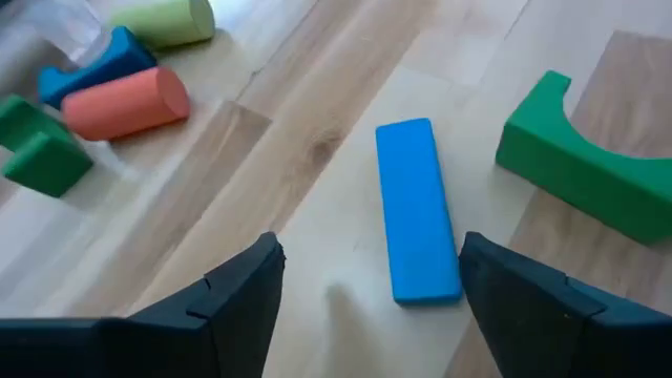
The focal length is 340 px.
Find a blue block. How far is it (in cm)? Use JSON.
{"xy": [418, 230], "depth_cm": 13.2}
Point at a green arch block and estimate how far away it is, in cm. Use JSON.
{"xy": [47, 164], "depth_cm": 19.2}
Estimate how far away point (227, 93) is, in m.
0.206
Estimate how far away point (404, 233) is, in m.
0.133
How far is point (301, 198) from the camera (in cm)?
16.4
